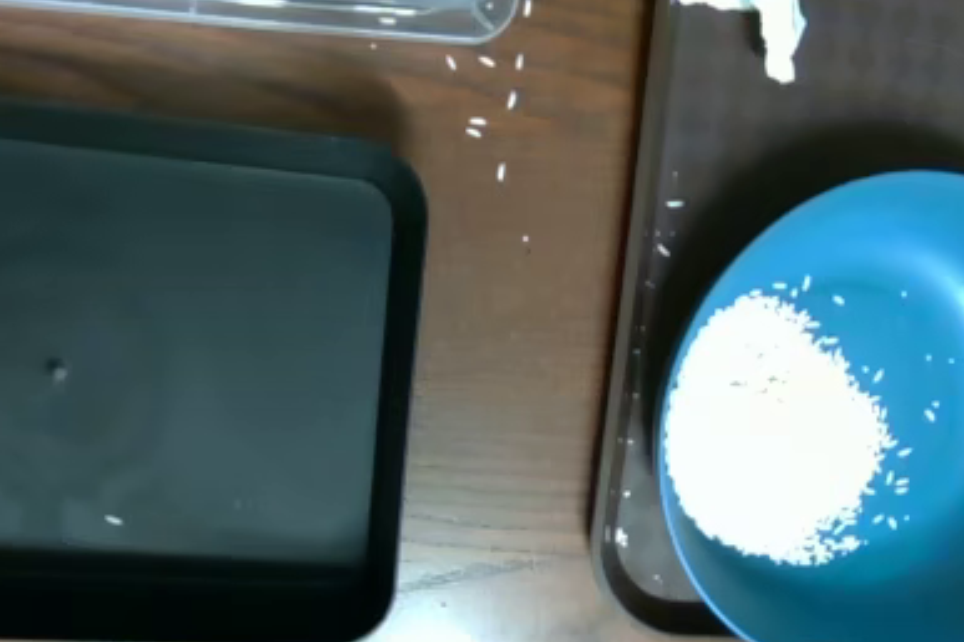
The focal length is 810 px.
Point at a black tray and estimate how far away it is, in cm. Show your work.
Location: (48, 372)
Endpoints: (38, 636), (50, 111)
Size in the image = sqrt((50 - 38)^2 + (636 - 111)^2) = 525 px
Physical size ≈ 18.6 cm
Distance = focal length * physical size / size in the image = 810 * 18.6 / 525 = 28.7 cm
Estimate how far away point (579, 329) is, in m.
0.336
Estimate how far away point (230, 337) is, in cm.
31.2
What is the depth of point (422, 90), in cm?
31.0
